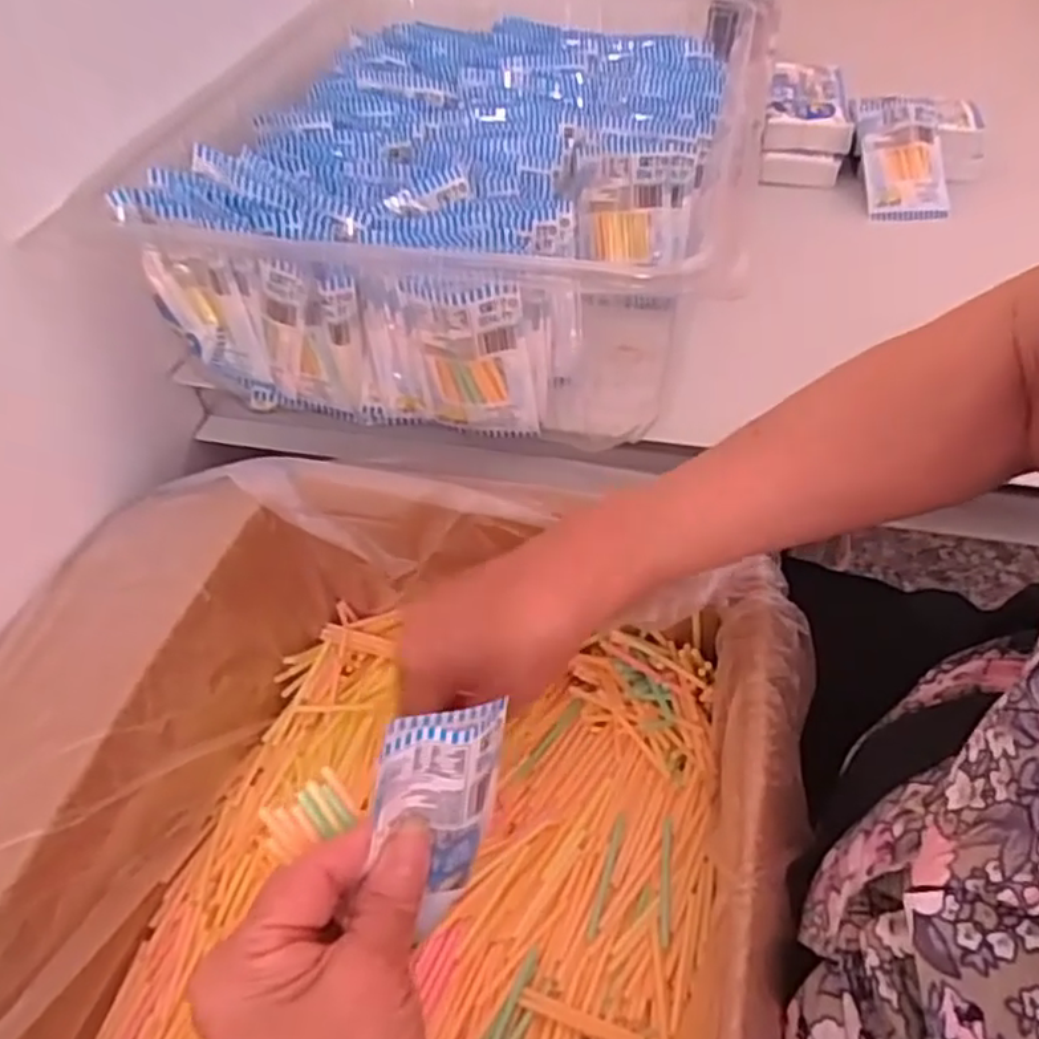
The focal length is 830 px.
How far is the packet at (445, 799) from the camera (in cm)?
30.2
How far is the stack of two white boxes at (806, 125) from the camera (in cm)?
73.7
